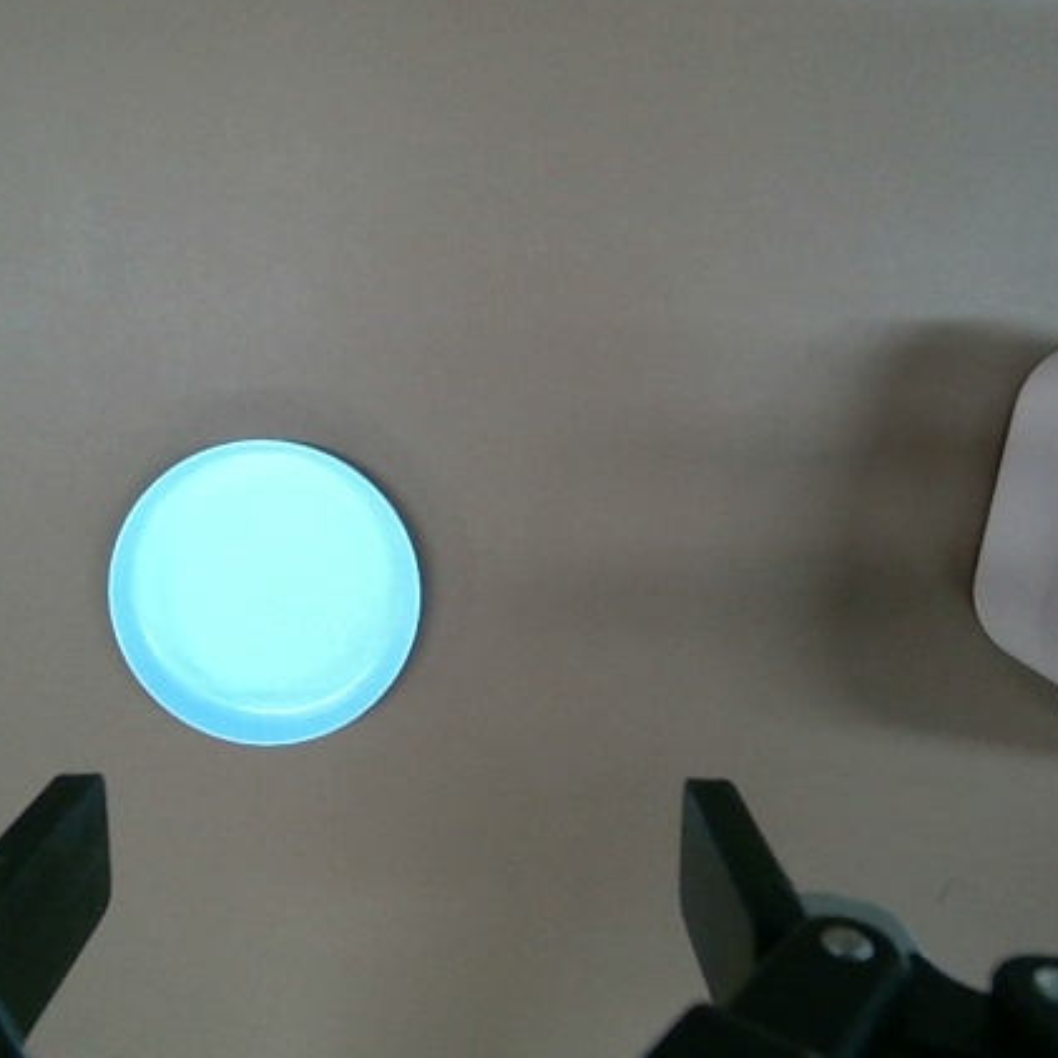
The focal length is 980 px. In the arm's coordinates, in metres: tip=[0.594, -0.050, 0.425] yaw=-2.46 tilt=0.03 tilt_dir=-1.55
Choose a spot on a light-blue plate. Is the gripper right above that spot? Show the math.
Light-blue plate: pixel (267, 591)
Spot straight below the gripper: (428, 520)
Gap right in the picture ≈ -0.099 m
Gap up in the picture ≈ -0.042 m
Picture right, in the arm's axes = (cos(yaw), sin(yaw)) = (cos(-2.46), sin(-2.46)) = (-0.777, -0.630)
Picture up, in the arm's axes = (-sin(yaw), cos(yaw)) = (0.630, -0.777)
Move = gap right × picture right + gap up × picture up = -0.099 × (-0.777, -0.630) + (-0.042) × (0.630, -0.777) = (0.050, 0.095) m
New position = tip + move = (0.594, -0.050) + (0.050, 0.095) = (0.644, 0.045) m
Distance to move = √(0.050² + 0.095²) = 0.107 m
Lined up (within 0.02 m)? 0.107 ≥ 0.02, so no
